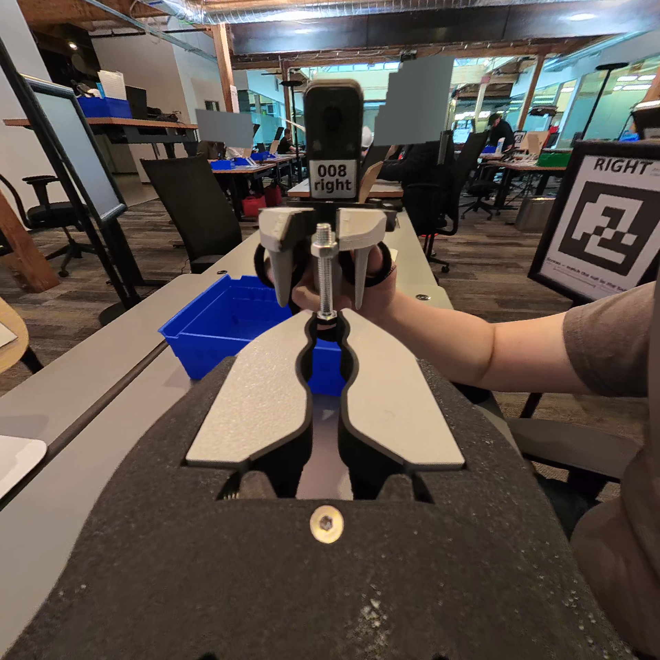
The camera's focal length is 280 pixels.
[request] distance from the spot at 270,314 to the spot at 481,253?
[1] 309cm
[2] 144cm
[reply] [1] 309cm
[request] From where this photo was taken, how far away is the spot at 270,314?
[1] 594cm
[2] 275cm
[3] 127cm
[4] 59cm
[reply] [4] 59cm
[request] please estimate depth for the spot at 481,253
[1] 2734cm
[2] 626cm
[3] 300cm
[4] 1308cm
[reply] [3] 300cm
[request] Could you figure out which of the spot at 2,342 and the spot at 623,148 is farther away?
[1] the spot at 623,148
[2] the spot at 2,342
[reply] [1] the spot at 623,148
